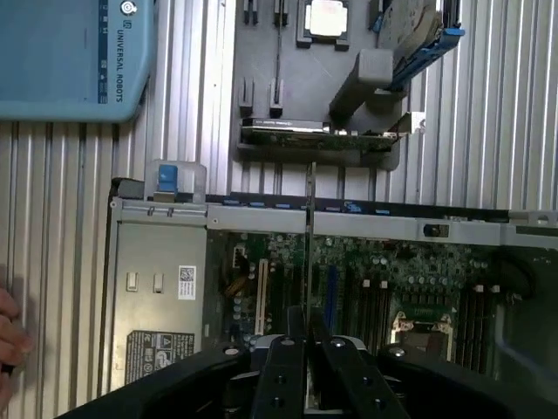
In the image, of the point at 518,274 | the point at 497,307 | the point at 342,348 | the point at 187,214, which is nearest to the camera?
the point at 342,348

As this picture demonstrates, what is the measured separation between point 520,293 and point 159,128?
0.461m

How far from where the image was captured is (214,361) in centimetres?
9.5

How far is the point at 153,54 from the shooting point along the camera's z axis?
1.268ft

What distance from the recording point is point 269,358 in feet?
0.324

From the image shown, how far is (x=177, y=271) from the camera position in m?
0.255

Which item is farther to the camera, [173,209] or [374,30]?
[374,30]

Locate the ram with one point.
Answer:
[309,219]

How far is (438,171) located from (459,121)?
2.71 inches

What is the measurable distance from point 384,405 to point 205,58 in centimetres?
43.2

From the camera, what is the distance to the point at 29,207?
1.350ft

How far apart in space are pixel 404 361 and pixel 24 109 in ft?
1.473

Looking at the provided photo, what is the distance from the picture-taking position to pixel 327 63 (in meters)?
0.417

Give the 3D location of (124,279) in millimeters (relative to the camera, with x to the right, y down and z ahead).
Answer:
(-114, 49, 253)

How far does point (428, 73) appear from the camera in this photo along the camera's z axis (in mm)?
431

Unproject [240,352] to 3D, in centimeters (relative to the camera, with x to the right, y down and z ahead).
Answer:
(-1.1, 4.1, 10.1)

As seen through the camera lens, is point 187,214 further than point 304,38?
No

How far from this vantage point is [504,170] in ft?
1.428
